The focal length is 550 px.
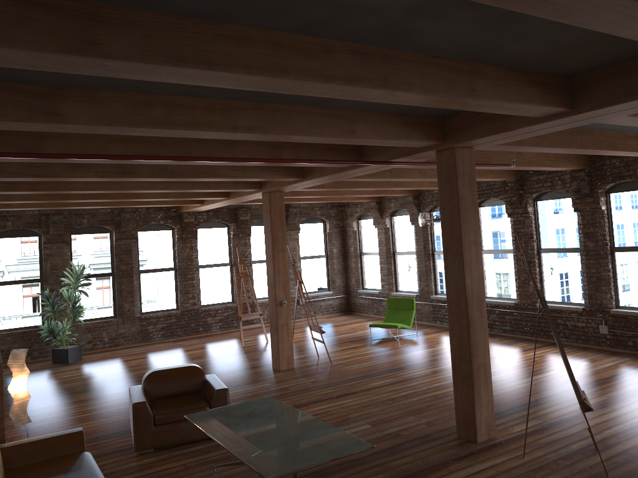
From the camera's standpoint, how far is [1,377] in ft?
17.5

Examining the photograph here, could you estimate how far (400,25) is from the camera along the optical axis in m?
3.14

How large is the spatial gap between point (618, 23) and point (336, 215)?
13.5 m

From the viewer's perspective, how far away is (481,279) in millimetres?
5879

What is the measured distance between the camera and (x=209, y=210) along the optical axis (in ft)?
45.9

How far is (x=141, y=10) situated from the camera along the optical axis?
2.70m

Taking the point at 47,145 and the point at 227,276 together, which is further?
the point at 227,276

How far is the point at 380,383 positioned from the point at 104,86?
6.04 m

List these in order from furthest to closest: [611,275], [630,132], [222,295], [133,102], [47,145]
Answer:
[222,295] > [611,275] > [630,132] > [47,145] > [133,102]

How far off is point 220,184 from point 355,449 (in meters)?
5.67

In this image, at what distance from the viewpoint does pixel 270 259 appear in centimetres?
960

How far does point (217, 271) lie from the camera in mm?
14199

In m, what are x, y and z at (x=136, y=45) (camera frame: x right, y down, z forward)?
(-0.89, -0.82, 2.68)

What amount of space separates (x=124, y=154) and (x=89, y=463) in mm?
2837

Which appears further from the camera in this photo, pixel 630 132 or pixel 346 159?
pixel 630 132

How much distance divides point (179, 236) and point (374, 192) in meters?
4.90

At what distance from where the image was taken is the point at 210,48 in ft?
9.45

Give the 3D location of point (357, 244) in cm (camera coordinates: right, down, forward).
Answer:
(111, 90, 1574)

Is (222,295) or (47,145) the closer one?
(47,145)

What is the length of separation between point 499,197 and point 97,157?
8575mm

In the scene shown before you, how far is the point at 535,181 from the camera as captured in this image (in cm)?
1050

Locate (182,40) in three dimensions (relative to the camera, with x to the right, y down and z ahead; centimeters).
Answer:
(-69, -88, 280)

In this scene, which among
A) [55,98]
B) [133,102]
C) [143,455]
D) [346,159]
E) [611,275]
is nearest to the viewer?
[55,98]
